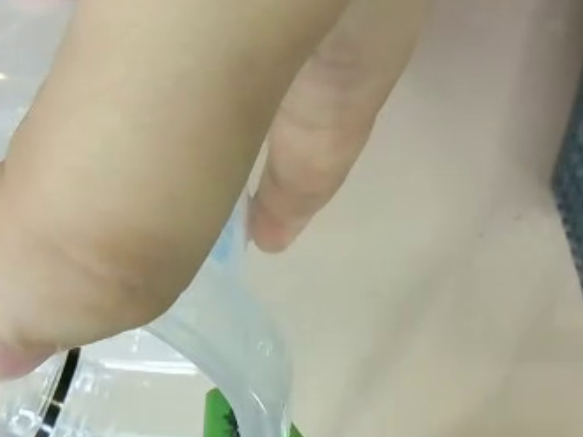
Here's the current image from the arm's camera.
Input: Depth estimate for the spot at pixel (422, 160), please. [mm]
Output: 363
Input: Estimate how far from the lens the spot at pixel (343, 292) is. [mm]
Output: 428
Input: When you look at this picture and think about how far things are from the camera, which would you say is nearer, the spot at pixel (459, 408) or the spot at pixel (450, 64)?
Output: spot at pixel (450, 64)
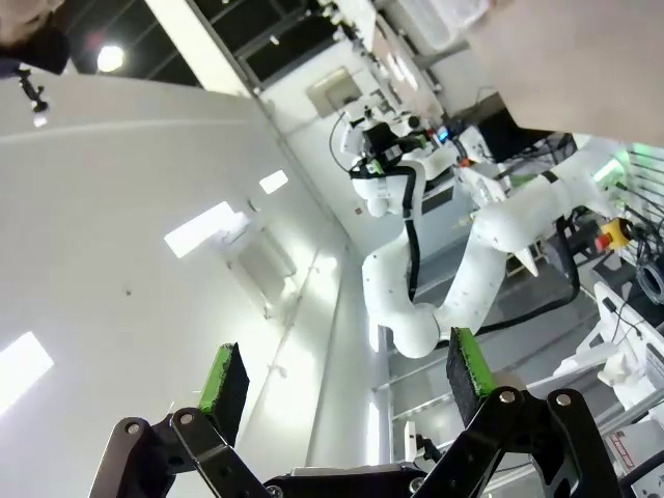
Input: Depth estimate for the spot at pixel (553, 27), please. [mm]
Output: 450
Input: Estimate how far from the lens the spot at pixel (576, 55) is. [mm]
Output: 440
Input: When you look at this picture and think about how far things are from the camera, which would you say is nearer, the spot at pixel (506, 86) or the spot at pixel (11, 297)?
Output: spot at pixel (506, 86)
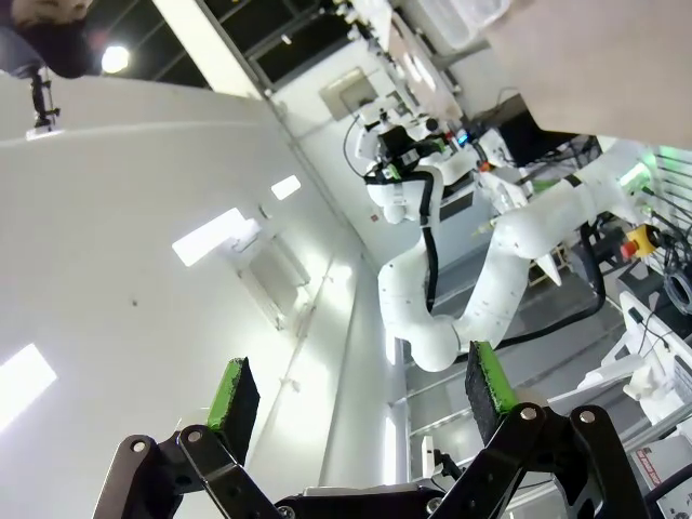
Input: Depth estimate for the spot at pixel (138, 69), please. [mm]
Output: 3796
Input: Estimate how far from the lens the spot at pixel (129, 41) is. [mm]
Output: 3602
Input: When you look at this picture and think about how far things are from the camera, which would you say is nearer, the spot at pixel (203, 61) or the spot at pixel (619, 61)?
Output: spot at pixel (619, 61)
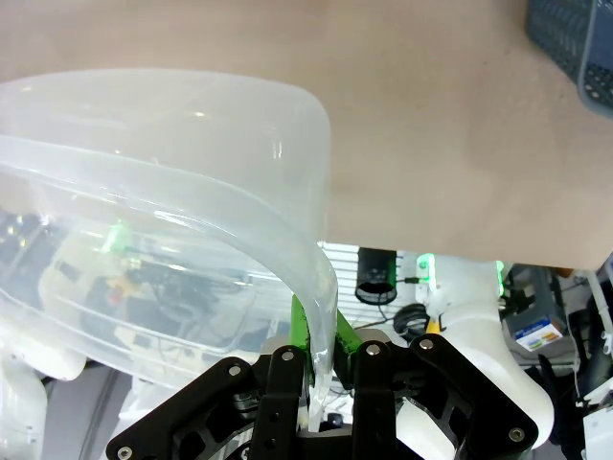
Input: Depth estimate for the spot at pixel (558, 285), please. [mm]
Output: 1464
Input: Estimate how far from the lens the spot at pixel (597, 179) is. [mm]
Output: 327
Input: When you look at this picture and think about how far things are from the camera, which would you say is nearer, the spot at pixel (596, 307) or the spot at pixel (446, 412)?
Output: spot at pixel (446, 412)
